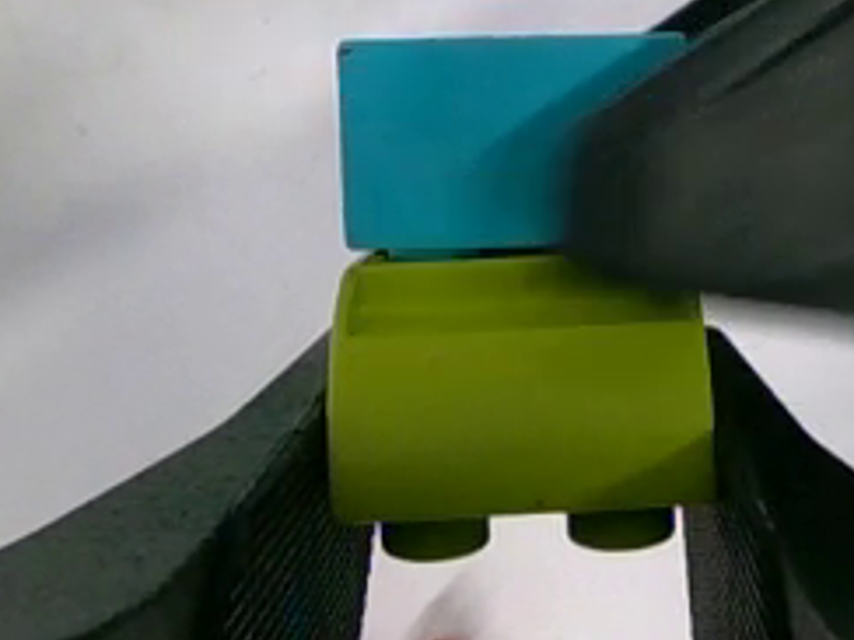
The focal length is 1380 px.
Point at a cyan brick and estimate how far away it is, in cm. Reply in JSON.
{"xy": [470, 138], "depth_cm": 12.0}
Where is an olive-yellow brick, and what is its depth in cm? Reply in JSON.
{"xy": [526, 382], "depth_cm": 11.0}
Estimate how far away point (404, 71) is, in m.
0.120
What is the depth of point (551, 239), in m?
0.120
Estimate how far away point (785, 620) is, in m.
0.080
